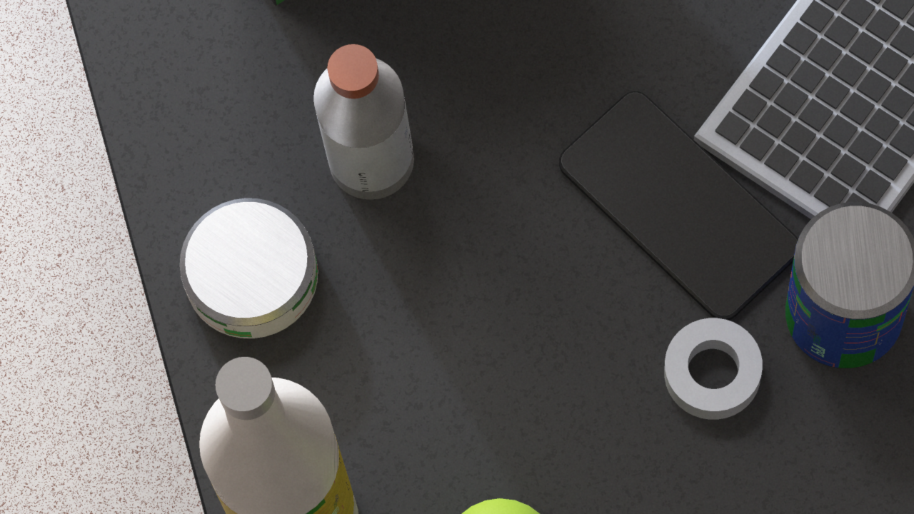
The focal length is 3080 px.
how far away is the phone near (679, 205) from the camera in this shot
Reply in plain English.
The phone near (679, 205) has a depth from the camera of 196 centimeters.
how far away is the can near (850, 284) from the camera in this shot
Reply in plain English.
The can near (850, 284) has a depth from the camera of 183 centimeters.
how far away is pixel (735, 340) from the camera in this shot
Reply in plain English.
Pixel (735, 340) has a depth from the camera of 192 centimeters.
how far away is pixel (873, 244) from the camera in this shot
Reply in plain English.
Pixel (873, 244) has a depth from the camera of 184 centimeters.
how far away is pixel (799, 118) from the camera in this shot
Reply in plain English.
Pixel (799, 118) has a depth from the camera of 197 centimeters.
